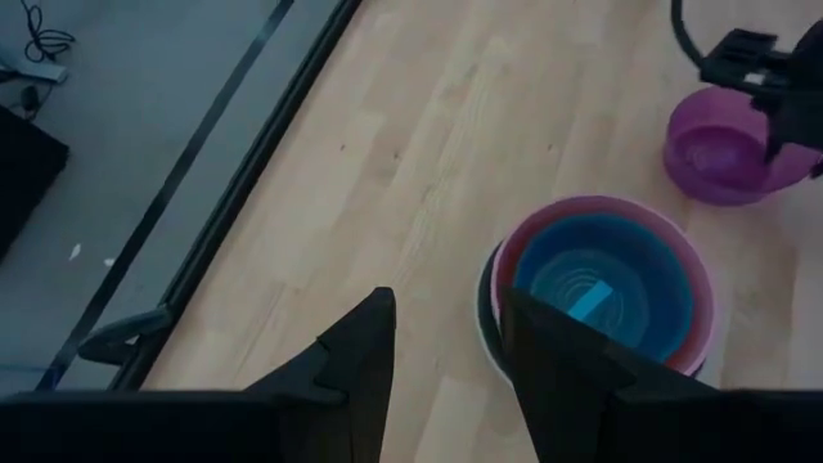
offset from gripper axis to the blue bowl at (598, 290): Right 5.5 inches / down 4.1 inches.
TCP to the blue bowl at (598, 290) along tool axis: 8.2 inches.
